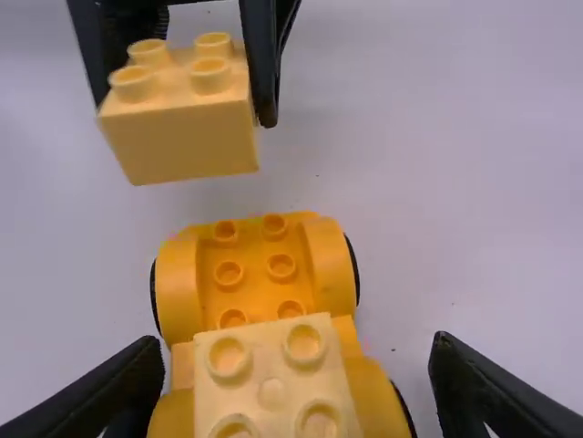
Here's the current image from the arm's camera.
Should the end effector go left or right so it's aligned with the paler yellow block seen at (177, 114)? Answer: Going by the photo, left.
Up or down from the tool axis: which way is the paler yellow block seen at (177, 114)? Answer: Shift up.
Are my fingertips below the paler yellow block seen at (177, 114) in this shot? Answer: Yes.
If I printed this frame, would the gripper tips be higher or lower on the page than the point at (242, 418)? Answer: In the frame, the gripper tips appear higher than the point at (242, 418).
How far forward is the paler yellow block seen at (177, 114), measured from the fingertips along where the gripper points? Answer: That'd be 6 mm.
